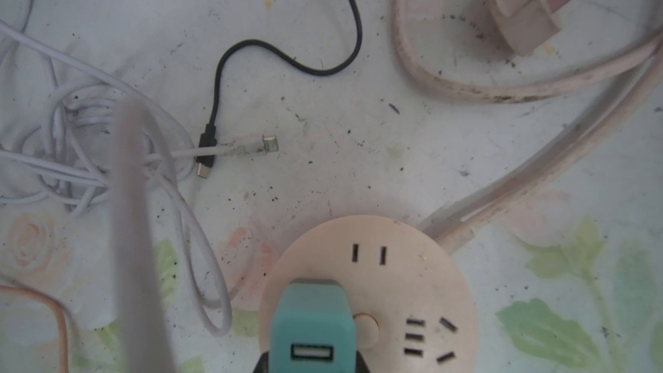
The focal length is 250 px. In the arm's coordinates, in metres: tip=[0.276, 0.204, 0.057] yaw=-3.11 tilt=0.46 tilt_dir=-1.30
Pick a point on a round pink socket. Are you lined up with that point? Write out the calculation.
Round pink socket: pixel (406, 272)
Spot straight below the gripper: (307, 366)
Offset right in the image ≈ 0.041 m
Offset up in the image ≈ 0.029 m
Image right, in the arm's axes = (cos(yaw), sin(yaw)) = (cos(-3.11), sin(-3.11)) = (-1.000, -0.032)
Image up, in the arm's axes = (-sin(yaw), cos(yaw)) = (0.032, -1.000)
Move = offset right · image right + offset up · image up = 0.041 · (-1.000, -0.032) + 0.029 · (0.032, -1.000) = (-0.040, -0.030) m
New position = tip + move = (0.276, 0.204) + (-0.040, -0.030) = (0.236, 0.174) m
Length of the move = √((-0.040)² + (-0.030)²) = 0.050 m
Lined up (within 0.02 m)? 0.050 ≥ 0.02, so no
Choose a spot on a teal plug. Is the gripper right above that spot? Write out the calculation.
Teal plug: pixel (310, 319)
Spot straight below the gripper: (307, 366)
Offset right in the image ≈ 0.003 m
Offset up in the image ≈ 0.024 m
Image right, in the arm's axes = (cos(yaw), sin(yaw)) = (cos(-3.11), sin(-3.11)) = (-1.000, -0.032)
Image up, in the arm's axes = (-sin(yaw), cos(yaw)) = (0.032, -1.000)
Move = offset right · image right + offset up · image up = 0.003 · (-1.000, -0.032) + 0.024 · (0.032, -1.000) = (-0.002, -0.024) m
New position = tip + move = (0.276, 0.204) + (-0.002, -0.024) = (0.274, 0.180) m
Length of the move = √((-0.002)² + (-0.024)²) = 0.024 m
Lined up (within 0.02 m)? 0.024 ≥ 0.02, so no
